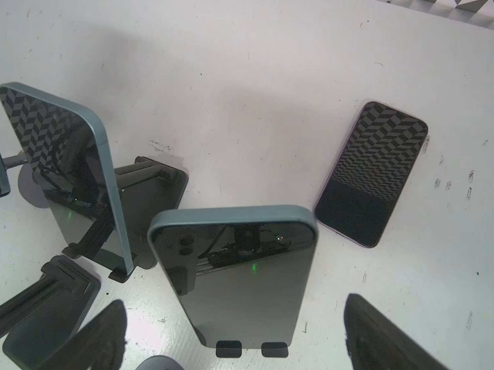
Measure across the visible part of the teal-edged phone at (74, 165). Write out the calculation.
Physical size ≈ 14.3 cm
Edges: (41, 91), (123, 271)
Apparent size = √((123 − 41)² + (271 − 91)²) = 198 px
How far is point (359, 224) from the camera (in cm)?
23.7
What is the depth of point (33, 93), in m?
0.126
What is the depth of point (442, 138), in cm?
25.0
